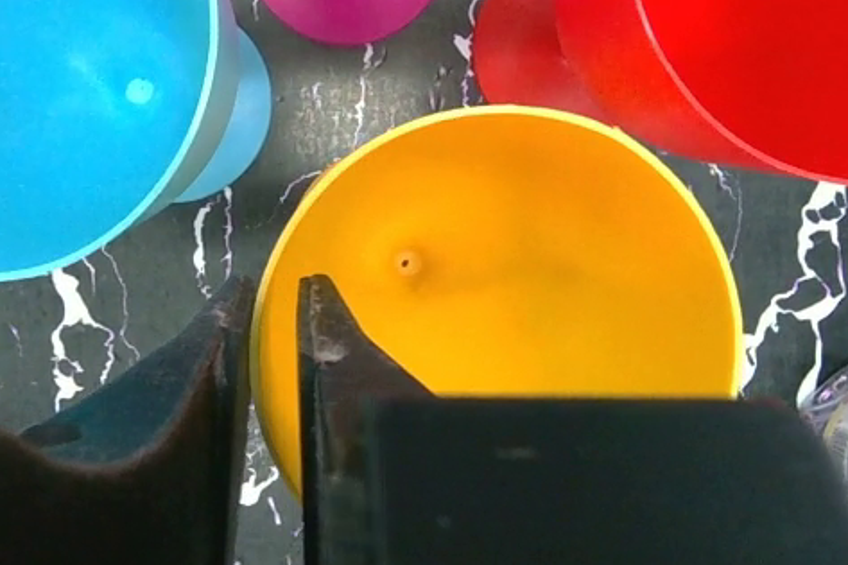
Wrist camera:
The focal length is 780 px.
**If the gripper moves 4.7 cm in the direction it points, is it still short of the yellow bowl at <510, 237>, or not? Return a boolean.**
false

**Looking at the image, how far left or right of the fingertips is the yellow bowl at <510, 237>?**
5.6 cm to the right, more or less.

